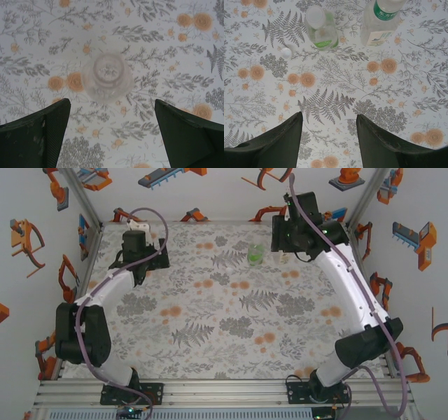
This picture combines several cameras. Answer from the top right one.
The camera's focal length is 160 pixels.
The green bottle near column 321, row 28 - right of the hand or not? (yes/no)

No

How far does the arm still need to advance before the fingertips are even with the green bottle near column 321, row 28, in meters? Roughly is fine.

0.20 meters

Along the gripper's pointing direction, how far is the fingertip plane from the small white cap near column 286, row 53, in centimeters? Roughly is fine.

28 centimeters

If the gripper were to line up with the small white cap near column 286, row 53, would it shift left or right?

Left

